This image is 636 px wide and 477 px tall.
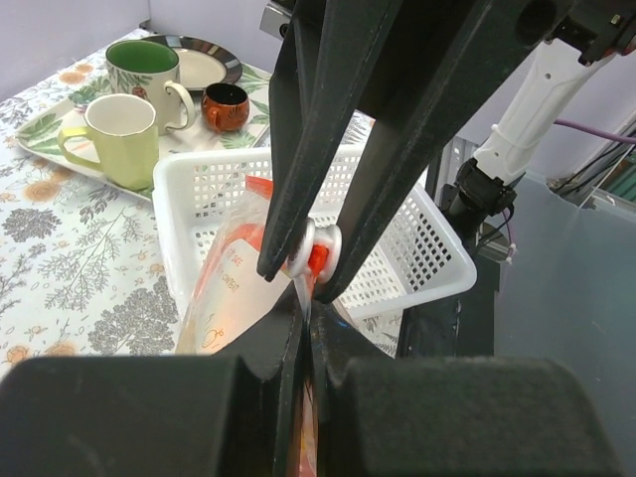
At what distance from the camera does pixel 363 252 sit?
99 millimetres

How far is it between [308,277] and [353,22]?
61mm

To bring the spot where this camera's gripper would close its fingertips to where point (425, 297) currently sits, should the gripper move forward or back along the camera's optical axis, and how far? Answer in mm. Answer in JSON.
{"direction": "forward", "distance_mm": 281}

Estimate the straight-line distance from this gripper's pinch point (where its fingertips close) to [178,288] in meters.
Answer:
0.249

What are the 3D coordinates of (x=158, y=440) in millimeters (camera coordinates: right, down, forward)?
(-11, 15, 29)

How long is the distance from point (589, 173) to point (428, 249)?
0.536 m

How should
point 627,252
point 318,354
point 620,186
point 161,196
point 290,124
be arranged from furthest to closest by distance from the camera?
point 620,186
point 627,252
point 161,196
point 290,124
point 318,354

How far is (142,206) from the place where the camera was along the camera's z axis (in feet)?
1.800

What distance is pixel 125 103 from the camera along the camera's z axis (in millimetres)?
506

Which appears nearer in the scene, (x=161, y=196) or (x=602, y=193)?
(x=161, y=196)

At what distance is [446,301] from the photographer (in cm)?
56.7

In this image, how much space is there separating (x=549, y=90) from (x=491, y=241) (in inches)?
11.49

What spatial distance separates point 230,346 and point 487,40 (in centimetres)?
8.8

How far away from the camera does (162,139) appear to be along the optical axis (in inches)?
24.94

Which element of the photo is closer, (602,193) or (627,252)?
(627,252)

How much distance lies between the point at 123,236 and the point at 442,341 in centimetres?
44.7

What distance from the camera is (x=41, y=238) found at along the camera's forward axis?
1.574 feet

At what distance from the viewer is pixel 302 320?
0.102m

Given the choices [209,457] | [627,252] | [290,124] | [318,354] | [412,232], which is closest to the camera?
[209,457]

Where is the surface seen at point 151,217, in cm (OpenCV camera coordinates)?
(-22.1, -3.5, 54.0)

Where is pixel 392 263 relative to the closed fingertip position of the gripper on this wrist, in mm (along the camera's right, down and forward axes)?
(122, 14, 428)

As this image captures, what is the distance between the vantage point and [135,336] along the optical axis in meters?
0.432

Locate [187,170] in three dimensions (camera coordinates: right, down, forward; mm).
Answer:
(-153, -89, 483)

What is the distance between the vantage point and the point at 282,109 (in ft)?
0.422

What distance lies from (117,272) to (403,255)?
38.1cm

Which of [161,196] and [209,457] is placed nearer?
[209,457]

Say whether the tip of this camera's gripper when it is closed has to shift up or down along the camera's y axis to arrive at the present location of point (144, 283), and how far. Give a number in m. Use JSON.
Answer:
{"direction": "down", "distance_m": 0.033}
